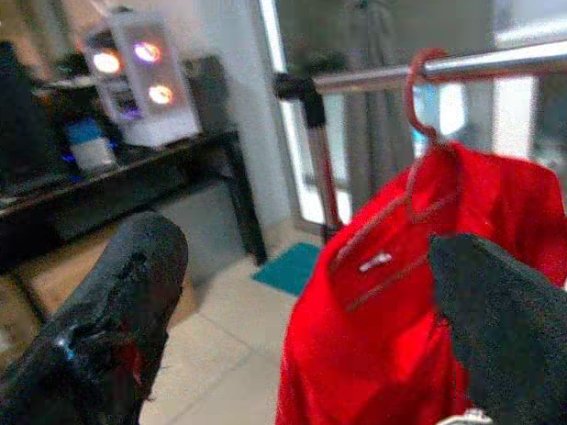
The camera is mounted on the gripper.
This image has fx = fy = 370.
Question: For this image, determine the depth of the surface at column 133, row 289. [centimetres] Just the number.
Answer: 6.9

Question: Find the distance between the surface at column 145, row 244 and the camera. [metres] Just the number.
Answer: 0.078

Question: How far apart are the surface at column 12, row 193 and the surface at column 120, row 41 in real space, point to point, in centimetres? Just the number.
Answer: 56.7

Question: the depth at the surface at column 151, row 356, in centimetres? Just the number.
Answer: 7.5

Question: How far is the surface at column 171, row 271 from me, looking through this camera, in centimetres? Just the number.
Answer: 8.5

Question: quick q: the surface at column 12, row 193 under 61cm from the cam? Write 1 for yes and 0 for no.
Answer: 0

